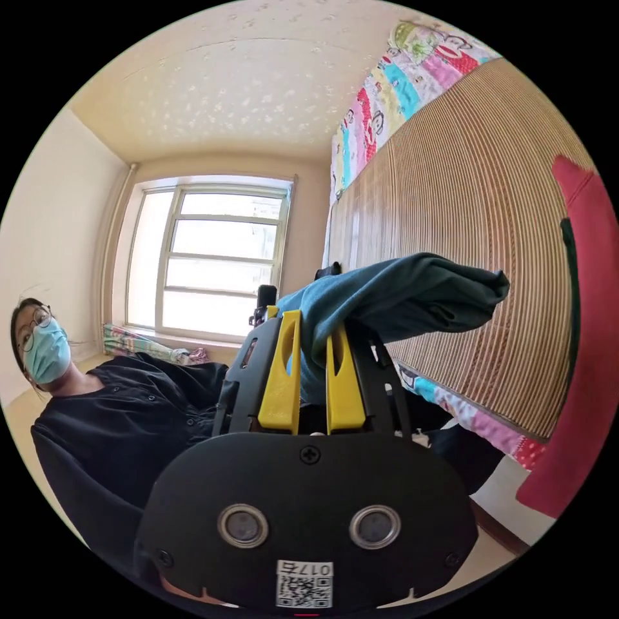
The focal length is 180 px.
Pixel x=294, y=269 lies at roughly 164 cm from the camera.
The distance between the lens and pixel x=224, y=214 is 165 cm.
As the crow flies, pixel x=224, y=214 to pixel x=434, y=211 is 199 cm.
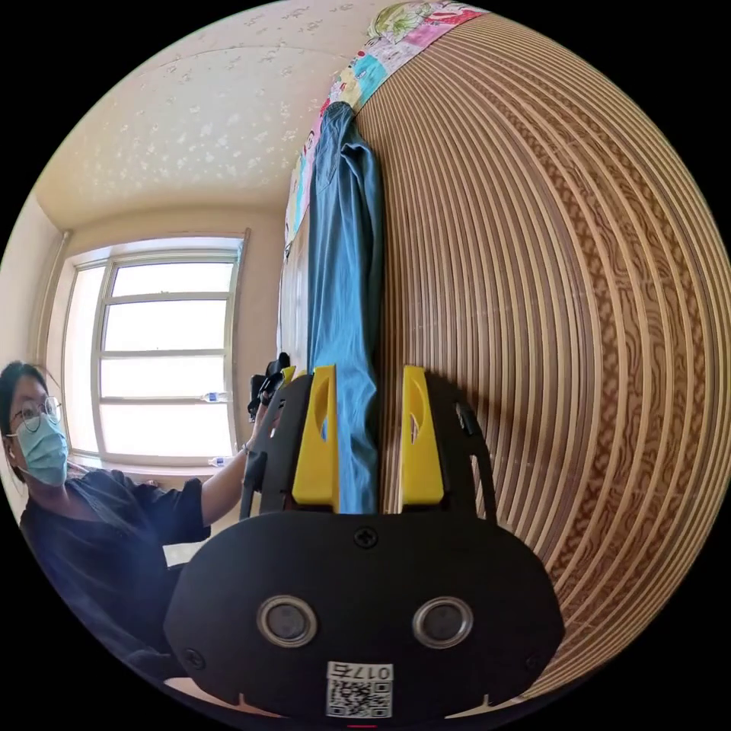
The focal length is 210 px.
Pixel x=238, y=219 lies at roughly 119 cm from the camera.
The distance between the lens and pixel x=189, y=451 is 122 cm.
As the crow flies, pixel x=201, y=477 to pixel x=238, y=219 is 187 cm.
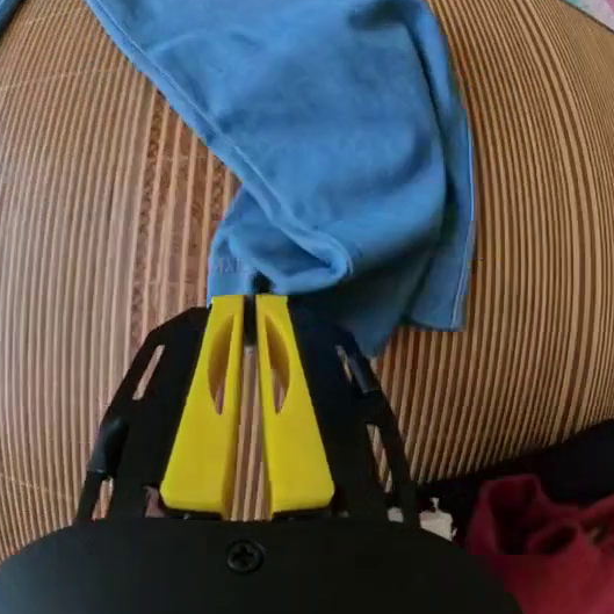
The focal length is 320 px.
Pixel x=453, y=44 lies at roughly 18 cm from the camera.
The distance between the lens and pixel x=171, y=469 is 6 cm.
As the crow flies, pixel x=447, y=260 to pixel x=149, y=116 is 19 cm.
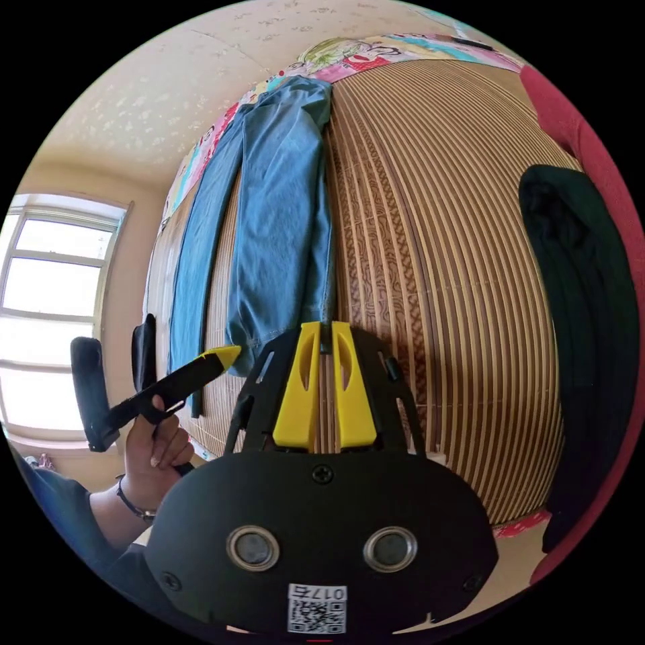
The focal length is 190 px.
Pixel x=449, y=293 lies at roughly 12 cm from the camera.
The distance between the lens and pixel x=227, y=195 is 29 cm.
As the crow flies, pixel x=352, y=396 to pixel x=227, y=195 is 42 cm.
